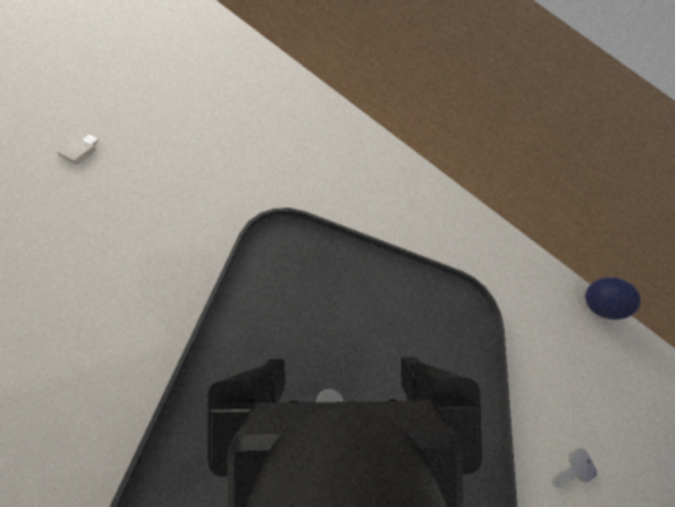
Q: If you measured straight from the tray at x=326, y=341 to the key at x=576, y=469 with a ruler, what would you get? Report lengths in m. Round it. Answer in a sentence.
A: The tray at x=326, y=341 and the key at x=576, y=469 are 0.22 m apart.
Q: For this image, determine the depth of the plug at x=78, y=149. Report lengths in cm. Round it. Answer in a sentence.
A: The camera is separated from the plug at x=78, y=149 by 23 cm.
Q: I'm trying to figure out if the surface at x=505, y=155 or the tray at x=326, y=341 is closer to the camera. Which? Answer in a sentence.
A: Depth-wise, of the surface at x=505, y=155 and the tray at x=326, y=341, the nearer is the tray at x=326, y=341.
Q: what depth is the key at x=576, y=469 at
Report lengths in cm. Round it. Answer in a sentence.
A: From where the picture was taken, the key at x=576, y=469 is about 24 cm away.
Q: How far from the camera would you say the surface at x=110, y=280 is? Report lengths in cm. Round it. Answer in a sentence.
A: The camera is separated from the surface at x=110, y=280 by 20 cm.
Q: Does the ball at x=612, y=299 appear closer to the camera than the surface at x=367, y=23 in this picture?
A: Yes
